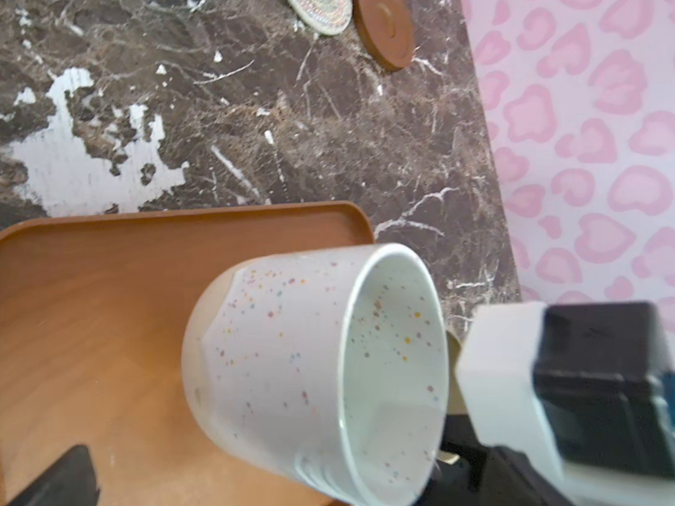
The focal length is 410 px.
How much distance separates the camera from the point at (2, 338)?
0.178 m.
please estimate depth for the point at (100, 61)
0.231 m.
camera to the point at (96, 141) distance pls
0.224 m.
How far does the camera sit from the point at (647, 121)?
0.636 m.
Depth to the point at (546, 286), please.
0.748 m.
